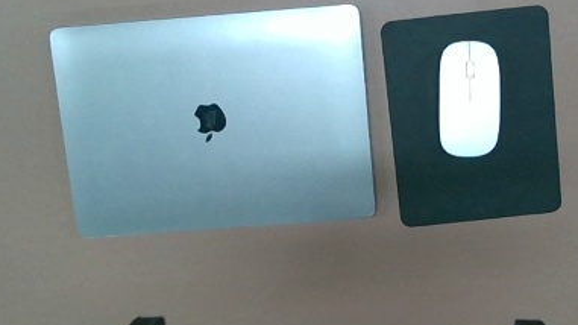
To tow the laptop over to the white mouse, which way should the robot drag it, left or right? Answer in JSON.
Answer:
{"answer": "right"}
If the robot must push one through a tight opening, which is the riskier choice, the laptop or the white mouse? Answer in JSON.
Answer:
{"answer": "the laptop"}
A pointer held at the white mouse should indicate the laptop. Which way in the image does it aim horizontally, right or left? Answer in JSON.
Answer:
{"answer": "left"}
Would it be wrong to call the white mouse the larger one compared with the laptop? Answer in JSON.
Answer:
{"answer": "yes"}
